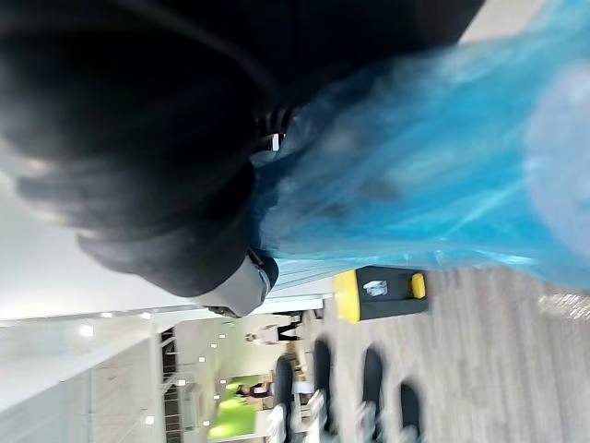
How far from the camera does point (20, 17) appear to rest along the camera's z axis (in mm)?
41

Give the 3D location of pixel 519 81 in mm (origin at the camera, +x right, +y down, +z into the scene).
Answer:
(52, -33, 60)

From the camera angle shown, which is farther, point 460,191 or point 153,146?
point 460,191

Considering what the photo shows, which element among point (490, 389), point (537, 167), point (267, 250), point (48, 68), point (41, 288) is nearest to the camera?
point (48, 68)

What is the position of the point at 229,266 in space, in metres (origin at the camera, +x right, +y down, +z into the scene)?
(-0.015, 0.009, 0.076)

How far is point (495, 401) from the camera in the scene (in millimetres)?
988

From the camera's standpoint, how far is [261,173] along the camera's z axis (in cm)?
7.9

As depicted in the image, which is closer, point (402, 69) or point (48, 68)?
point (48, 68)

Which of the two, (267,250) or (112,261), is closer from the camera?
(112,261)

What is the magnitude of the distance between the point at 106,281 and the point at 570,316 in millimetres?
2134

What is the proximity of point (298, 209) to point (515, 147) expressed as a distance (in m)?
0.053

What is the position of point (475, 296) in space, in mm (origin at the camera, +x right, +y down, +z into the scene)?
(737, 248, 1078)

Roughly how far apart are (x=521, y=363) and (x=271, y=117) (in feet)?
3.939

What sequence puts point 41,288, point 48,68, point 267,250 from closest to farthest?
point 48,68 < point 267,250 < point 41,288

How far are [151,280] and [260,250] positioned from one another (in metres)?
0.032

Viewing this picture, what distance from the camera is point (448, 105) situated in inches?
2.50

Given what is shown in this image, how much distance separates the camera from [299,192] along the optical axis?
0.253ft

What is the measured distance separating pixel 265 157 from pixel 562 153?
7.0cm

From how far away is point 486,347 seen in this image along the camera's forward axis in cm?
102.8

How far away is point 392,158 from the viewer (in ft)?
0.225

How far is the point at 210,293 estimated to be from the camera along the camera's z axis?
8.3 centimetres

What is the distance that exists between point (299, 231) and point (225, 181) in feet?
0.101

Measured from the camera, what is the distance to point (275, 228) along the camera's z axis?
0.083 metres
